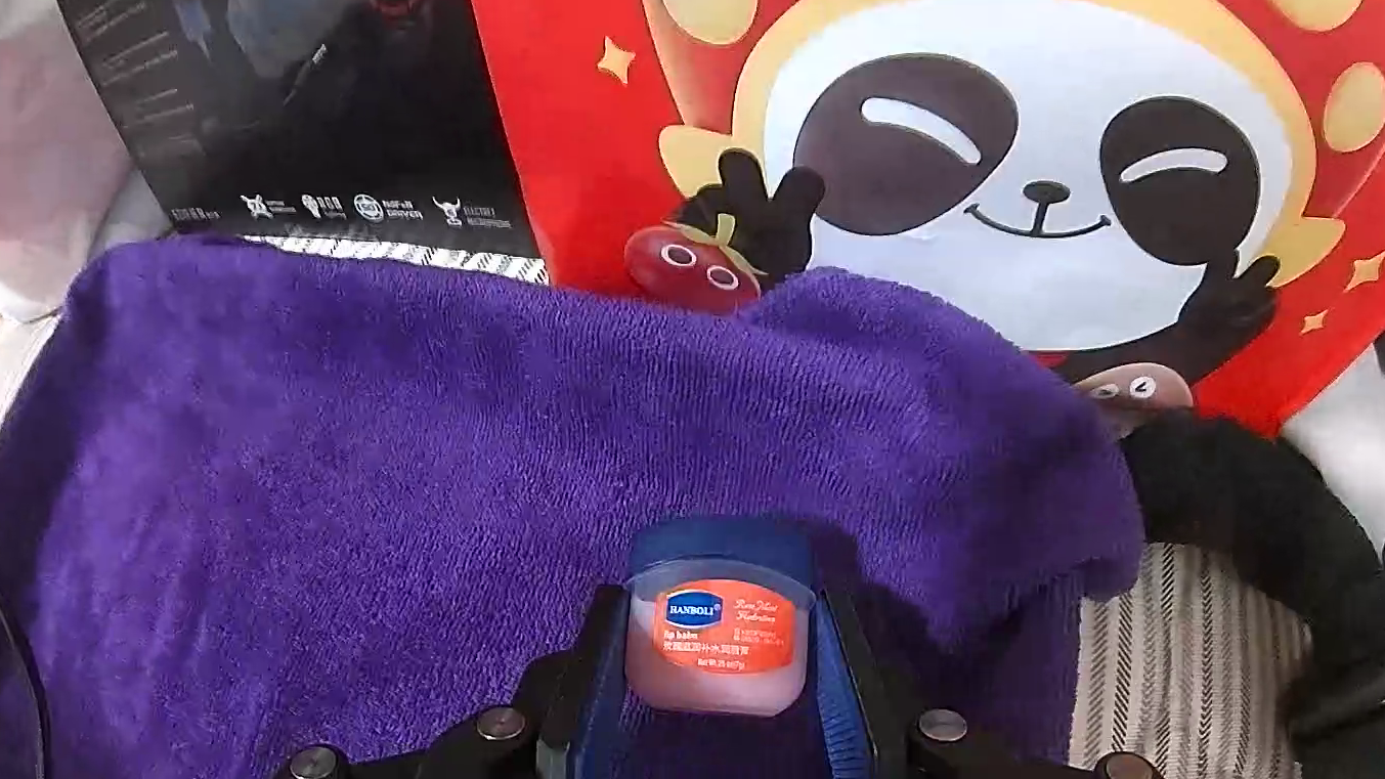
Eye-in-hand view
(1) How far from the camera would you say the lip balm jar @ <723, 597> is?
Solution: about 10.9 cm
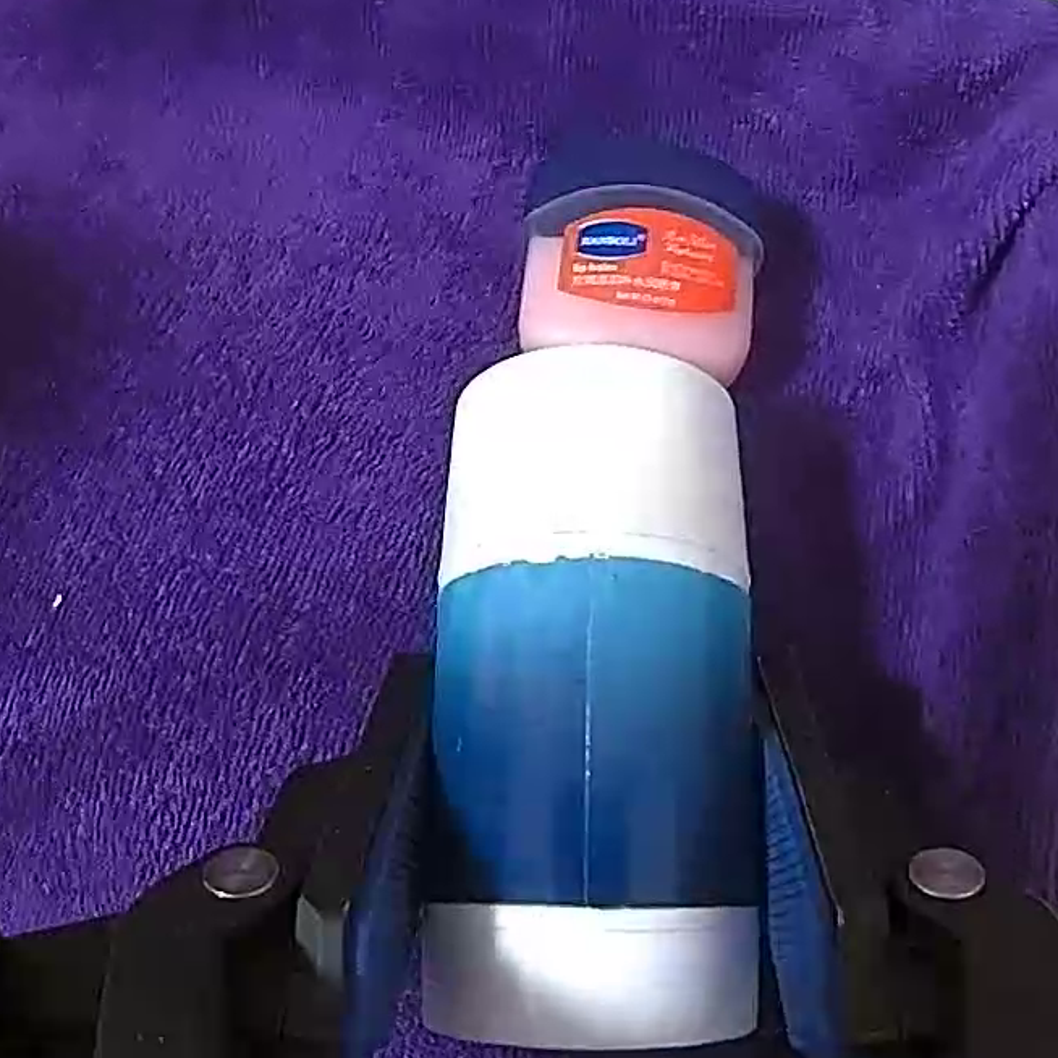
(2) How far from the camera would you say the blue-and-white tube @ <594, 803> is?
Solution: about 8.8 cm
